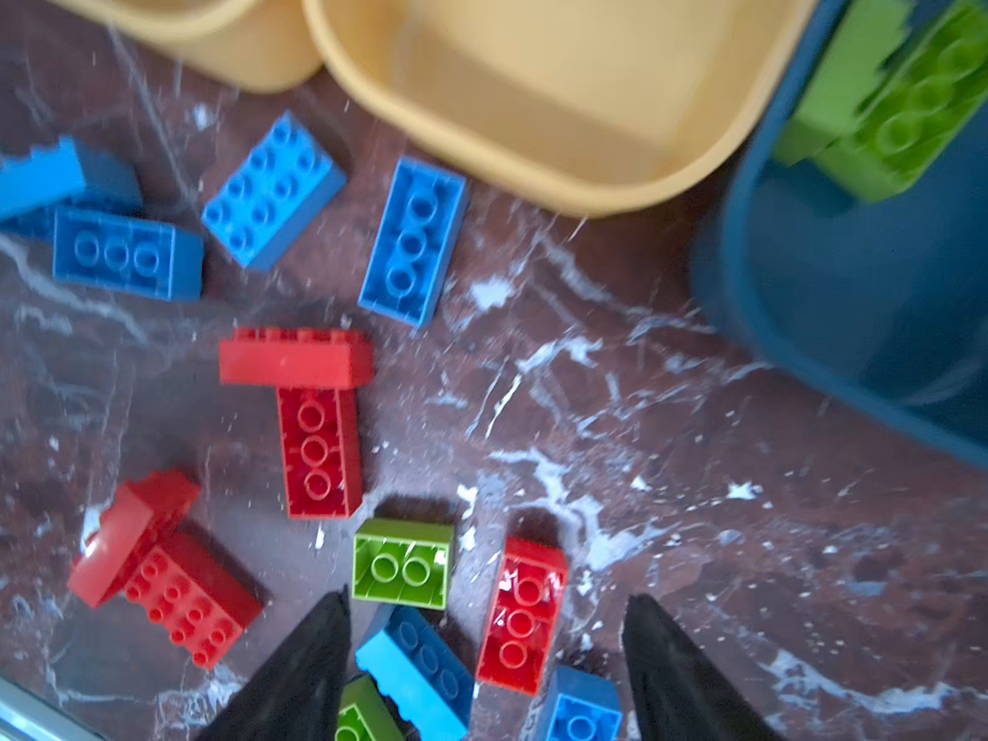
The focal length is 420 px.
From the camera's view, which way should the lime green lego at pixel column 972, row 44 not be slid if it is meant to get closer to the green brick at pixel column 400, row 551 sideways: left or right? Right
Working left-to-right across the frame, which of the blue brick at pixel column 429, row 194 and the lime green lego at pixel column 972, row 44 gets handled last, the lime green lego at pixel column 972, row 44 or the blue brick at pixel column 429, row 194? The lime green lego
